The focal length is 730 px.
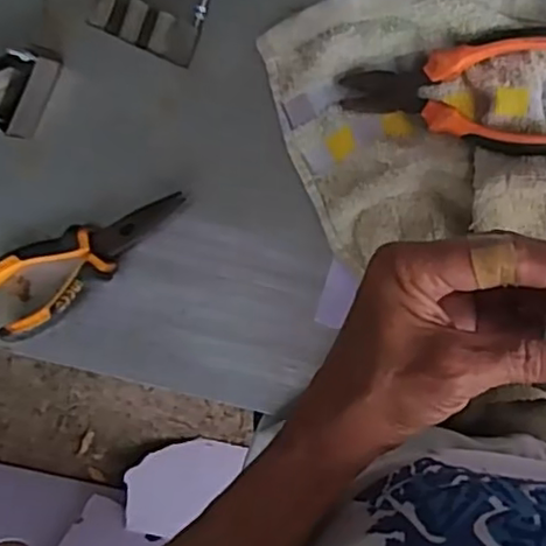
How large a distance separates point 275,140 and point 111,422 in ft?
3.324

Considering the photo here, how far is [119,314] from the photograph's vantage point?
1.771 feet

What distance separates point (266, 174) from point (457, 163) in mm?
129

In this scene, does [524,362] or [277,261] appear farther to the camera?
[277,261]

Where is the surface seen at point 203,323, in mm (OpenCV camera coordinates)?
(-46, 36, 521)

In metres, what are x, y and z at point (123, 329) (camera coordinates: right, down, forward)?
(-0.104, 0.041, 0.539)

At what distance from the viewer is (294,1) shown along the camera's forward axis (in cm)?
48.0

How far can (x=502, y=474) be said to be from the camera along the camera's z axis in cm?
34.2

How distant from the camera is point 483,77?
441mm

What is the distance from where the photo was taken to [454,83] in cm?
45.2

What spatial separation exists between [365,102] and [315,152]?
0.152ft

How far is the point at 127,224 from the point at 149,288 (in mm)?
51

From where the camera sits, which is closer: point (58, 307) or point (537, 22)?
point (537, 22)

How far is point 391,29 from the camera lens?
45.5 cm

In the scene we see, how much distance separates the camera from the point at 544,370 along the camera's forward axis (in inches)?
11.25

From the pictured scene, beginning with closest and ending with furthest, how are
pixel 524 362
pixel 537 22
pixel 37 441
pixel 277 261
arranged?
pixel 524 362 → pixel 537 22 → pixel 277 261 → pixel 37 441

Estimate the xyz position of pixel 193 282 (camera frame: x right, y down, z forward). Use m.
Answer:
(-0.053, 0.008, 0.522)

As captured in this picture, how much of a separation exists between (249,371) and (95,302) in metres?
0.121

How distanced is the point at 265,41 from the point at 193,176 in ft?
0.339

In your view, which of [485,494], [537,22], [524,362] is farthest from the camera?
[537,22]

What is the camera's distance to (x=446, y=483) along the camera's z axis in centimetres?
33.3

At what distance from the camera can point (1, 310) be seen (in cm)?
56.0

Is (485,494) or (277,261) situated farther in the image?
(277,261)
